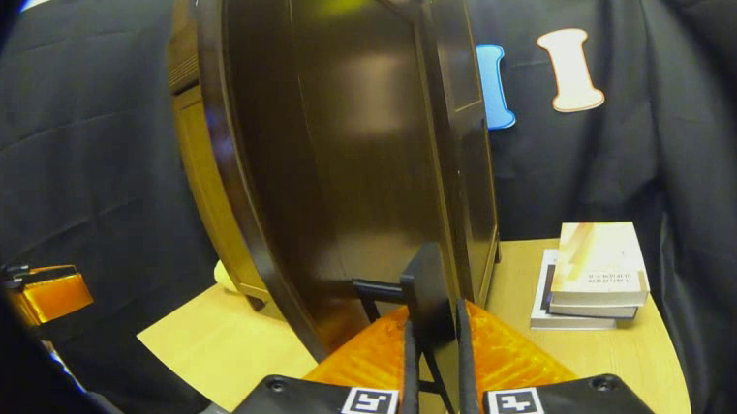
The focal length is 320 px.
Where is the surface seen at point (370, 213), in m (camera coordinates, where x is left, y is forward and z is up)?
(-0.001, 0.171, -0.004)

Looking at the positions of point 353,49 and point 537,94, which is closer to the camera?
point 353,49

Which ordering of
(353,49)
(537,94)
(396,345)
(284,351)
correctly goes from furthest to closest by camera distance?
(537,94)
(284,351)
(353,49)
(396,345)

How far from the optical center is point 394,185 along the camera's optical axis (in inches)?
8.08

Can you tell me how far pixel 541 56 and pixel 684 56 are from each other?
502 mm

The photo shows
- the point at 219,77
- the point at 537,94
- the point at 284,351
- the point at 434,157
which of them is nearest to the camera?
the point at 219,77

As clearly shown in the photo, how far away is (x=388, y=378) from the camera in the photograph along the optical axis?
85 mm

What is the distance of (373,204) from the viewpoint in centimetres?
17.5

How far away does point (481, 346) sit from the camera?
0.099m

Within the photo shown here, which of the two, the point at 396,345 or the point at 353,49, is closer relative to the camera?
the point at 396,345

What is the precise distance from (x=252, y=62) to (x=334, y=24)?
0.067 metres

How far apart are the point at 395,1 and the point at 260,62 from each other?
6.70 inches

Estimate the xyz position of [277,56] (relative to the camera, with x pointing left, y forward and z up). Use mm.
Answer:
(37, 98, 60)

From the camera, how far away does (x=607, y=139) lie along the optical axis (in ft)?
2.465

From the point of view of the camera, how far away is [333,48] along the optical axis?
0.131 m

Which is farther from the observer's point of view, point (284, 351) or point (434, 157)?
point (284, 351)

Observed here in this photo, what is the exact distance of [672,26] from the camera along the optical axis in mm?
424

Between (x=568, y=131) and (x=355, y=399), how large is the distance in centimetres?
102.8

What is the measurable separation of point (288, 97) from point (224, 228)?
0.557 meters

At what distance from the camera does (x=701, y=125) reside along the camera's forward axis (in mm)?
469

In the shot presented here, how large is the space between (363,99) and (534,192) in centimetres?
94.4

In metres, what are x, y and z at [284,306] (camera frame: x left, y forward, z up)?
(0.035, 0.114, -0.044)

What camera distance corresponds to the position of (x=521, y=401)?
0.190ft
